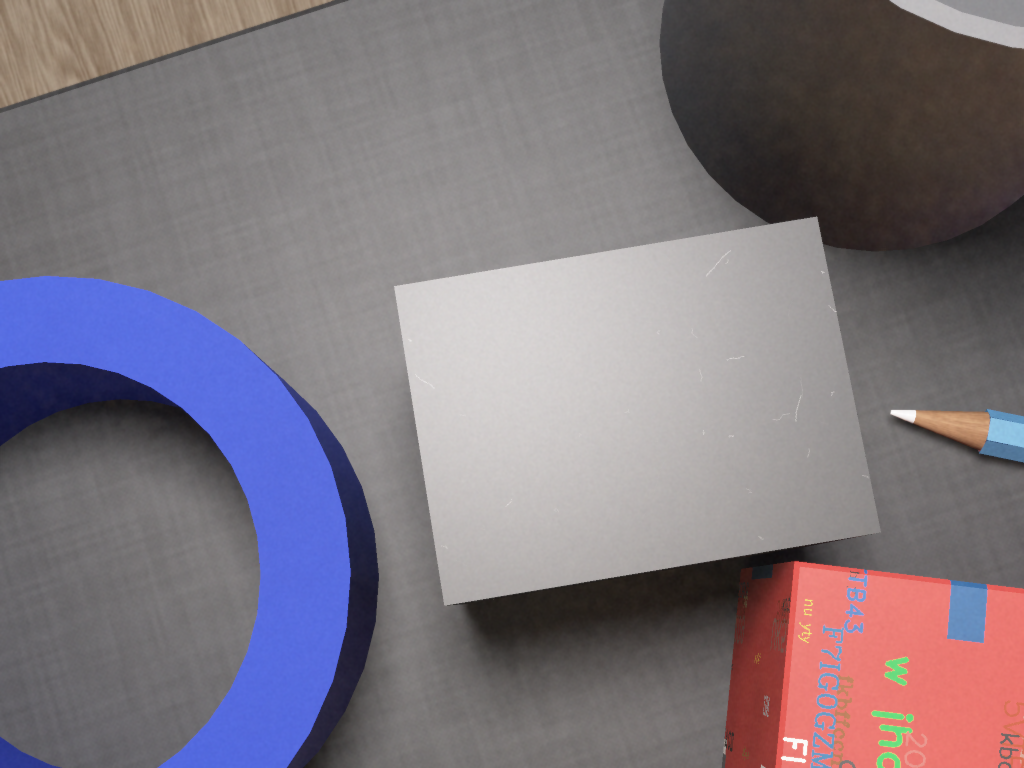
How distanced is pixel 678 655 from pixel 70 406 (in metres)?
0.14

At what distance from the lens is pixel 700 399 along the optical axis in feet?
0.78

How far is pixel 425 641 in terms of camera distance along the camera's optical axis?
296 millimetres

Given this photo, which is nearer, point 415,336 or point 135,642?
point 415,336

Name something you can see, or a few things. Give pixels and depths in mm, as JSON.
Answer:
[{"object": "block", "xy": [634, 411], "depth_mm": 237}]

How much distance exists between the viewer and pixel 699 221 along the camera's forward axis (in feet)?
1.01

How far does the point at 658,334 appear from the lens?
0.784 feet

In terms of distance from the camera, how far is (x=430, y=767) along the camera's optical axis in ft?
0.96

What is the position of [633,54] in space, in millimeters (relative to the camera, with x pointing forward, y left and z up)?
(313, -26, 71)

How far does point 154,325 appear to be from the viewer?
0.843 feet

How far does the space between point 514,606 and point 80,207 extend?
0.408 feet

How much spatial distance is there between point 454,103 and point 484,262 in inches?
1.39

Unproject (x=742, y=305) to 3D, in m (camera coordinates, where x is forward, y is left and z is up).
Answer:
(0.239, -0.038, 0.013)

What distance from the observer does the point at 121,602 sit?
29.8 cm

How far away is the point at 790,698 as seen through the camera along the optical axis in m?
0.23

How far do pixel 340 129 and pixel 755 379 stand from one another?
0.12m

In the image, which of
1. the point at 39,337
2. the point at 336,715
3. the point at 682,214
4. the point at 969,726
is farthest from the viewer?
the point at 682,214

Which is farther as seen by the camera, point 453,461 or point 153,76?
point 153,76
